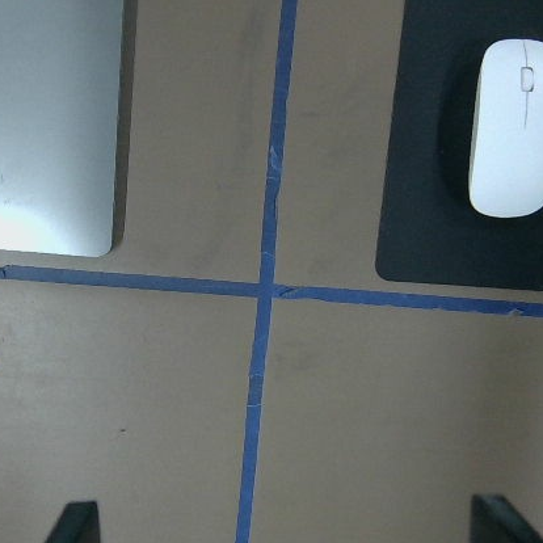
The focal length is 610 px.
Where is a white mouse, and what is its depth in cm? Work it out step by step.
Location: (520, 114)
Opposite edges: (512, 217), (527, 39)
Size in the image = sqrt((527 - 512)^2 + (217 - 39)^2) = 179 px
True size: about 11.2 cm
Depth = focal length * true size / size in the image = 610 * 11.2 / 179 = 38.2 cm
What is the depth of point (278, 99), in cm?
40.0
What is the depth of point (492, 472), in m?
0.452
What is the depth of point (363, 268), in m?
0.422
